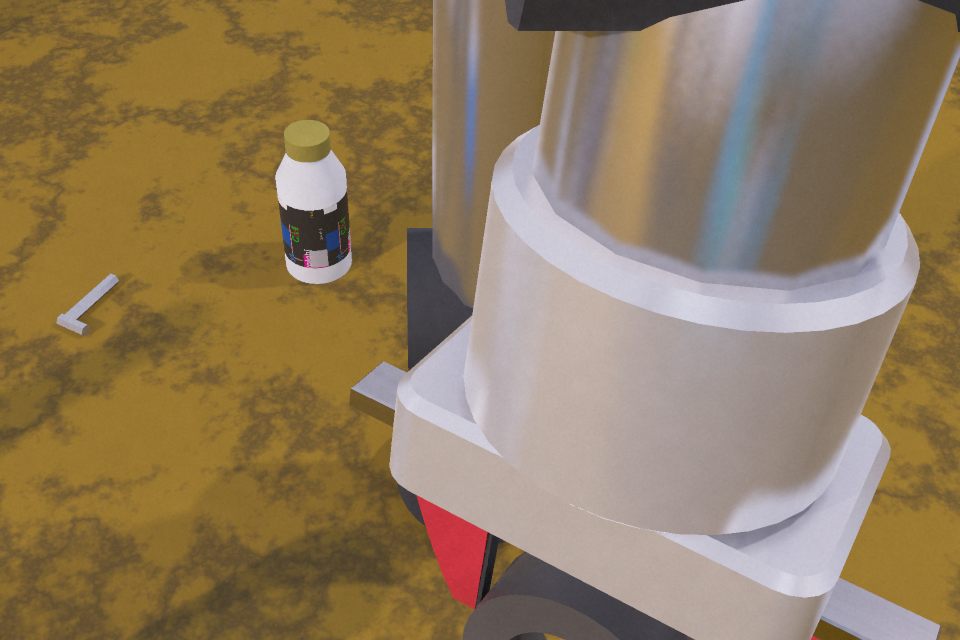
Q: If I drew a straight line from the bottle seen at [313, 205] to point [671, 404], how long would it be? Answer in metres. Roughly is fine. Number only.
A: 0.60
Q: I need to know which is nearer the camera, the bottle seen at [313, 205] or point [477, 156].
A: point [477, 156]
Q: Compare point [300, 445] with point [671, 404]: which one is closer to the camera?
A: point [671, 404]
Q: Now find how far point [300, 445] is from the hex key seen at [85, 306]. Answer in metres. Roughly is fine. Number only.
A: 0.20
